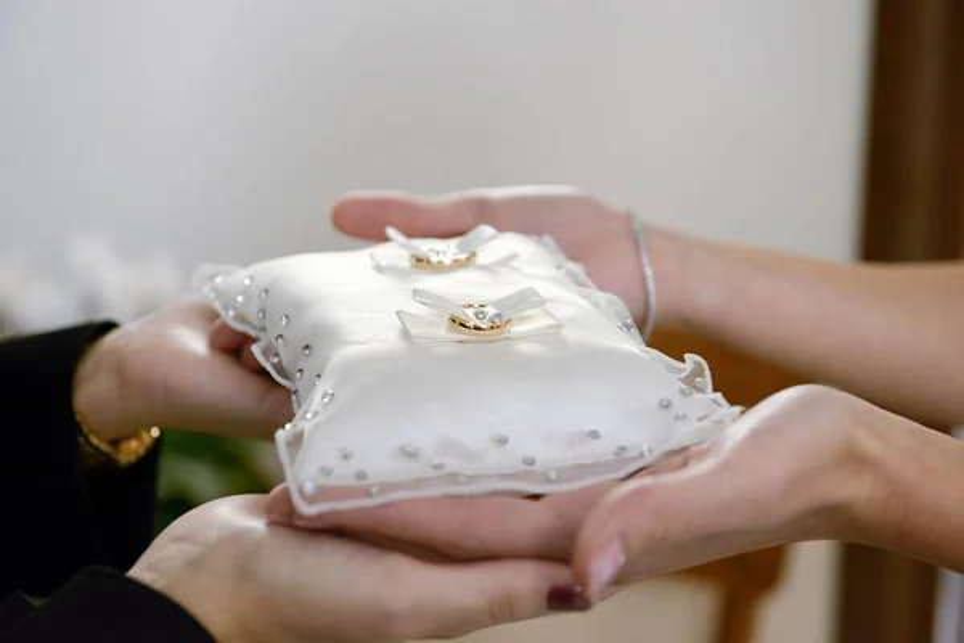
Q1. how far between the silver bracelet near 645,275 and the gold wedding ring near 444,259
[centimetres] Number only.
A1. 11

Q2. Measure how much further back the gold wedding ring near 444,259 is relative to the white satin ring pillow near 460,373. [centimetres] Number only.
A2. 9

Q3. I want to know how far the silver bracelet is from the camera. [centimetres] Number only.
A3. 61

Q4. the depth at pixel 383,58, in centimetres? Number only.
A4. 77

